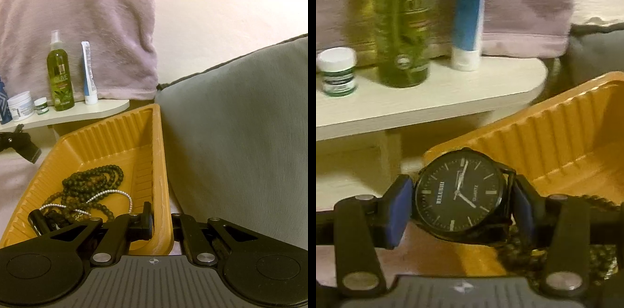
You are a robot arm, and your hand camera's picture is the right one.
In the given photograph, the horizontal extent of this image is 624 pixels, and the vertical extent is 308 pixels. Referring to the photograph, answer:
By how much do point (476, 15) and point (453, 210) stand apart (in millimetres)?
208

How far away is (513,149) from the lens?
30.6cm

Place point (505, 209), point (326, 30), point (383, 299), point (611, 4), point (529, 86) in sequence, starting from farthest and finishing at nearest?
point (611, 4), point (529, 86), point (326, 30), point (505, 209), point (383, 299)

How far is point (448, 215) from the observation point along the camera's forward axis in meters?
0.13

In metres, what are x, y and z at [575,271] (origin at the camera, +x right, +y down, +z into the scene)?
(0.022, 0.025, 0.069)

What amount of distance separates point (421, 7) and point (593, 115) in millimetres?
186

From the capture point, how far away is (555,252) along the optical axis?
0.08m

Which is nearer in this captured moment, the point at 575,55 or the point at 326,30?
the point at 326,30

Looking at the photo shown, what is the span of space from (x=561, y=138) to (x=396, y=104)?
15.4 cm

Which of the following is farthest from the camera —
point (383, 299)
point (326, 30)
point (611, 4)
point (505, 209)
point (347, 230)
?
point (611, 4)

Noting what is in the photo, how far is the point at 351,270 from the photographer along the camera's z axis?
0.224 feet

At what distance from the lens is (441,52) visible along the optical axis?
324mm

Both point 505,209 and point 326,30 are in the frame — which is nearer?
point 505,209

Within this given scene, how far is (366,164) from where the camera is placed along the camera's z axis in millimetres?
354

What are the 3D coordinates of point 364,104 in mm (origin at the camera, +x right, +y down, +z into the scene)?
(-84, -38, 264)

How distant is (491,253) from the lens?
0.25m

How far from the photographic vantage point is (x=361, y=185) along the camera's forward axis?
0.33 metres

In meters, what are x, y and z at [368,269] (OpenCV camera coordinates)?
(-0.021, 0.025, 0.069)

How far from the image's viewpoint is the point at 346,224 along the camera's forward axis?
8.7cm

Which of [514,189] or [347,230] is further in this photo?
[514,189]

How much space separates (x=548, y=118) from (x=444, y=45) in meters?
0.12

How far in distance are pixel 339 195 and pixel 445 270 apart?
0.430ft

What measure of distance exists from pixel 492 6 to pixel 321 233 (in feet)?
0.97
